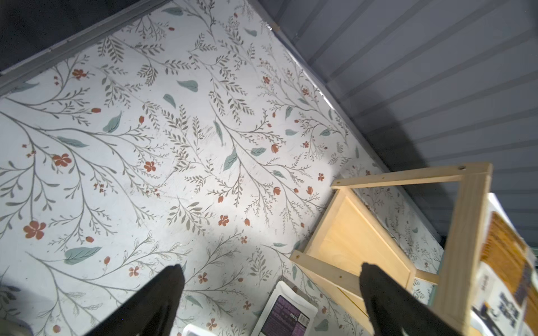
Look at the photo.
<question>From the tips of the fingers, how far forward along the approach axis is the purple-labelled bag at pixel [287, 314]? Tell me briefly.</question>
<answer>0.111m along the approach axis.</answer>
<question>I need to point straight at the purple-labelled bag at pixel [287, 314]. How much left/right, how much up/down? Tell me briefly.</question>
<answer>Go 0.030m to the right and 0.251m down.</answer>
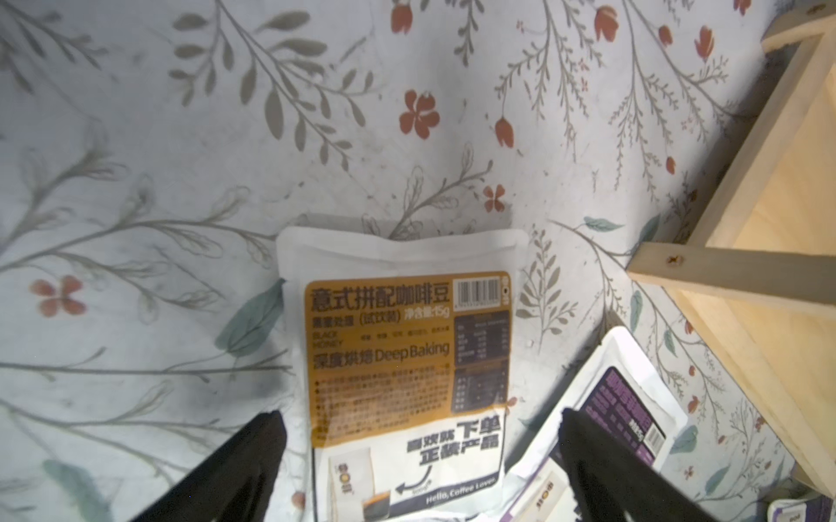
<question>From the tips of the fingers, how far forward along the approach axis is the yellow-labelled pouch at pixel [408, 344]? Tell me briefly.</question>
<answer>0.020m along the approach axis.</answer>
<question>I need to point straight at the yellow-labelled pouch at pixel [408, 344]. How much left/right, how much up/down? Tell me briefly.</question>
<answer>Go 0.004m to the left and 0.015m up.</answer>
